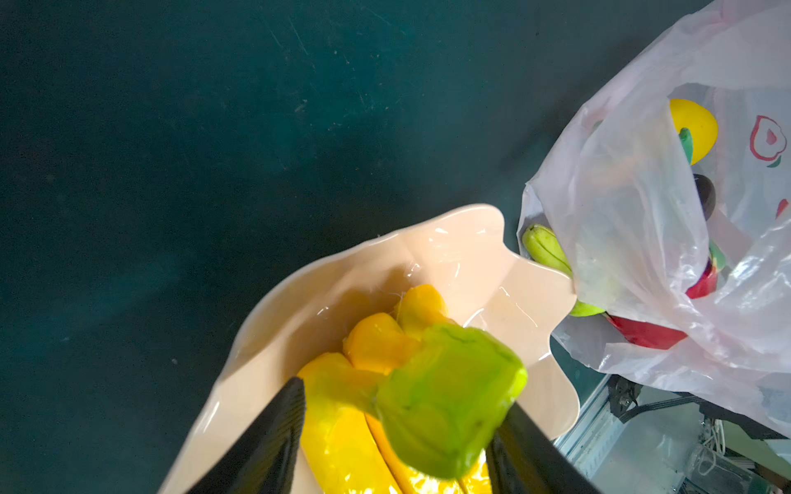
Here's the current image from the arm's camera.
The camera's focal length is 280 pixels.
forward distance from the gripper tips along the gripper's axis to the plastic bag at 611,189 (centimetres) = 8.8
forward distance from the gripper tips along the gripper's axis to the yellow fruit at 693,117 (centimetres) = 21.3
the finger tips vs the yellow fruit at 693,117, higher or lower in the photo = lower
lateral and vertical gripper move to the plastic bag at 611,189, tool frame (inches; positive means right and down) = (+4.8, -1.7)
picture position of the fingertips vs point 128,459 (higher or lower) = higher
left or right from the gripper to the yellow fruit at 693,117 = right
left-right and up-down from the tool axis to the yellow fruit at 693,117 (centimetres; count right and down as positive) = (+27.8, -6.9)
